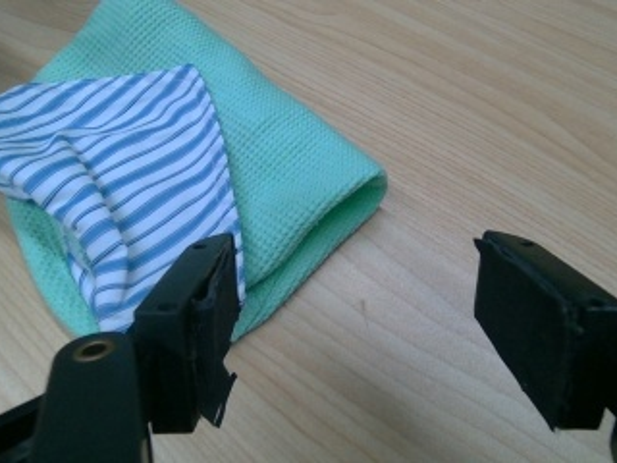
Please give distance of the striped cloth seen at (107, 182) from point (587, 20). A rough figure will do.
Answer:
I'd say 27cm.
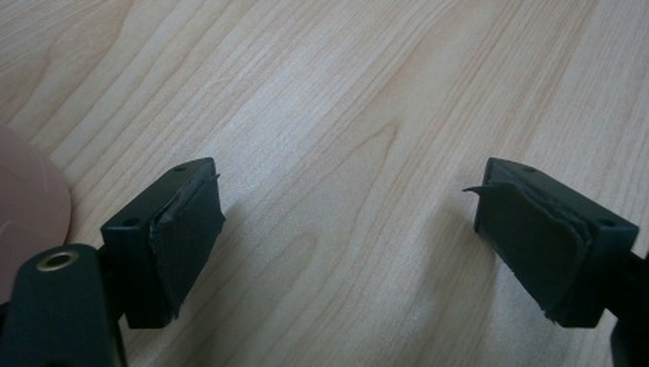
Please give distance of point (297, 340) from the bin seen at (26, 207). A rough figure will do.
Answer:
I'd say 8cm.
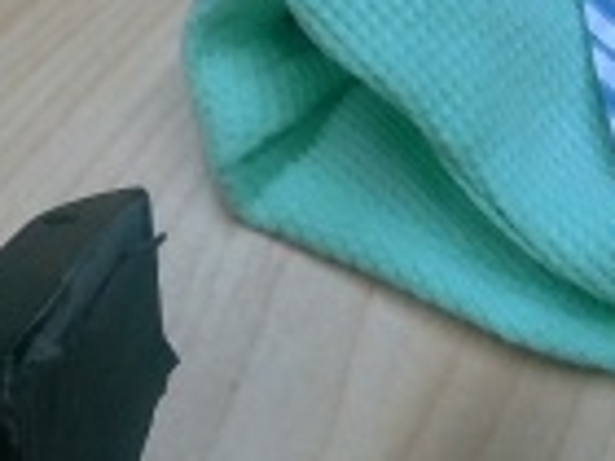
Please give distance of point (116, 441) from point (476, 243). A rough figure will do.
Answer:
I'd say 8cm.
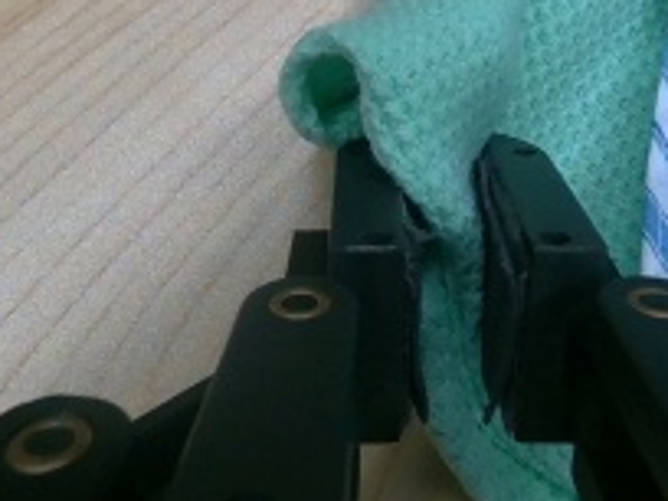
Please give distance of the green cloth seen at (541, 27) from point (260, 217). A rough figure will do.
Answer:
I'd say 5cm.
